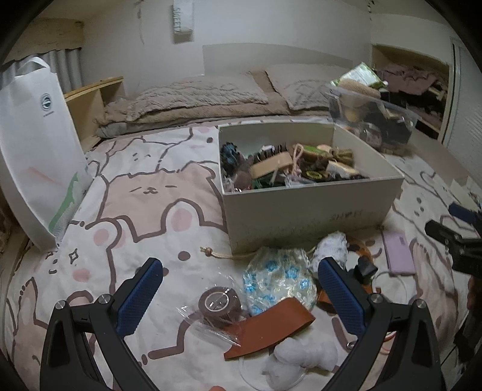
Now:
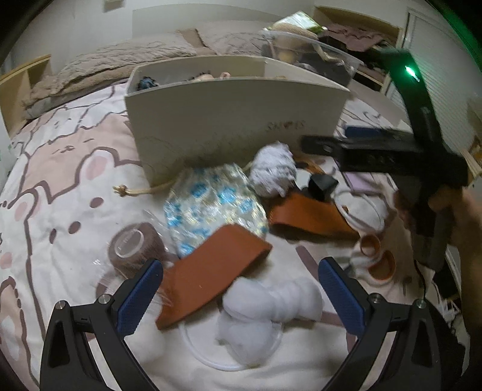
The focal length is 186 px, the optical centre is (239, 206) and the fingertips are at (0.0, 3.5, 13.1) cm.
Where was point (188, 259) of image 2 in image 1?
[256, 317]
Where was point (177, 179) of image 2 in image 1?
[256, 253]
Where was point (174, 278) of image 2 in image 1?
[244, 329]
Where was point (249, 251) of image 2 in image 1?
[299, 320]
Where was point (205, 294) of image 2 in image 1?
[264, 343]
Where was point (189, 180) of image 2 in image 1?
[266, 257]
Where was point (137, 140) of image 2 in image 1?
[229, 222]
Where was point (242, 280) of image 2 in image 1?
[289, 339]
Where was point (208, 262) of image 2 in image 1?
[270, 322]
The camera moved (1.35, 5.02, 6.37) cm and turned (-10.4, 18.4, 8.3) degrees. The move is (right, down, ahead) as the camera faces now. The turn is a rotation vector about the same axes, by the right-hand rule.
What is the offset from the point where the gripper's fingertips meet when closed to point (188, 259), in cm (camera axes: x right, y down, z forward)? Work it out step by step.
In image 1: (256, 317)
Lens distortion: too large to triangulate
Depth by eye ≈ 13.2 cm
Right of the camera ≈ -3.8 cm
Down from the camera ≈ 4.0 cm
From the fingertips = (right, down, depth) - fingertips = (-3.8, 4.0, 13.2) - (0.0, 3.5, 13.1) = (-3.8, 0.5, 0.1) cm
Between the fingers? maybe
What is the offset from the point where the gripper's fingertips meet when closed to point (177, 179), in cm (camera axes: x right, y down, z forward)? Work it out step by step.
In image 1: (256, 253)
Lens distortion: too large to triangulate
Depth by eye ≈ 19.1 cm
Right of the camera ≈ -6.7 cm
Down from the camera ≈ -2.9 cm
From the fingertips = (right, down, depth) - fingertips = (-6.7, -2.9, 19.1) - (0.0, 3.5, 13.1) = (-6.7, -6.4, 6.0) cm
Between the fingers? no
